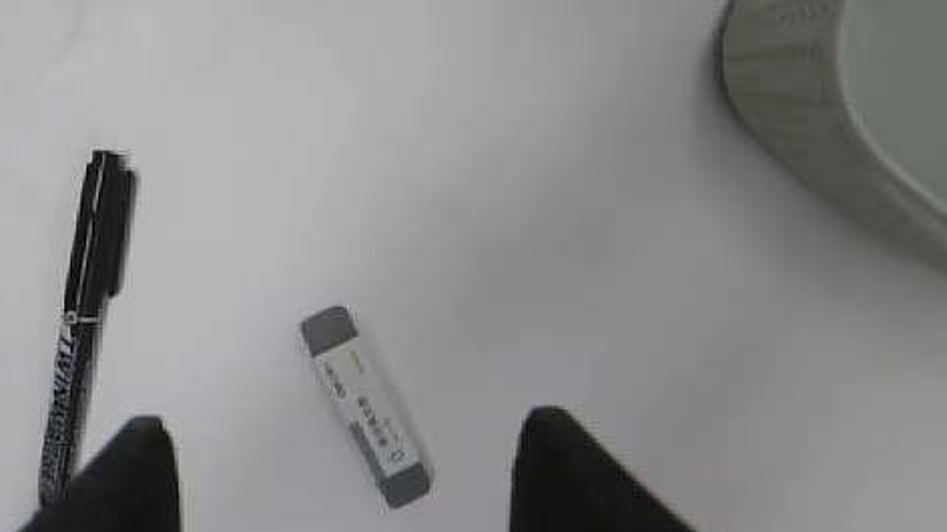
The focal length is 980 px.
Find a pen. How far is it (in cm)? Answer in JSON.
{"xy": [99, 251], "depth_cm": 28.4}
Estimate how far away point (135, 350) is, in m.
0.300
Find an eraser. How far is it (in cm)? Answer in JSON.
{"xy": [380, 426], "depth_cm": 30.1}
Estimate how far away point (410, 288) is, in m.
0.304
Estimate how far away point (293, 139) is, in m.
0.292
